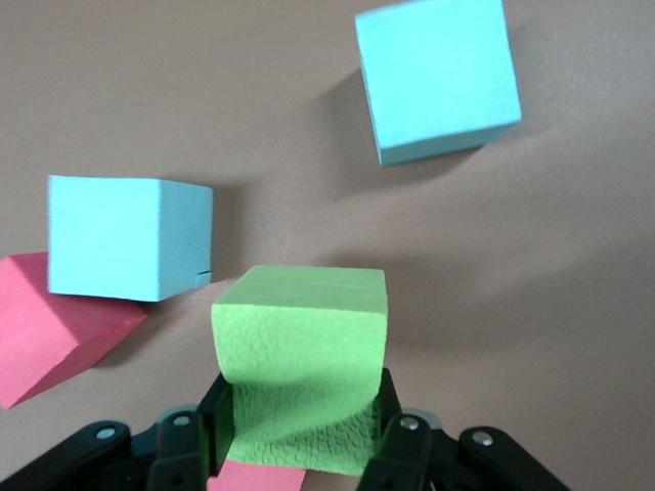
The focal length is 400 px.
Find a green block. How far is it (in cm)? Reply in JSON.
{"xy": [301, 329], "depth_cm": 13.3}
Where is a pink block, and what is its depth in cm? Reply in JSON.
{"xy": [55, 337], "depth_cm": 20.2}
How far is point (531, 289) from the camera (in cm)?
22.6
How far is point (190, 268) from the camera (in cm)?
22.3
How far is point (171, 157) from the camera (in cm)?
24.8
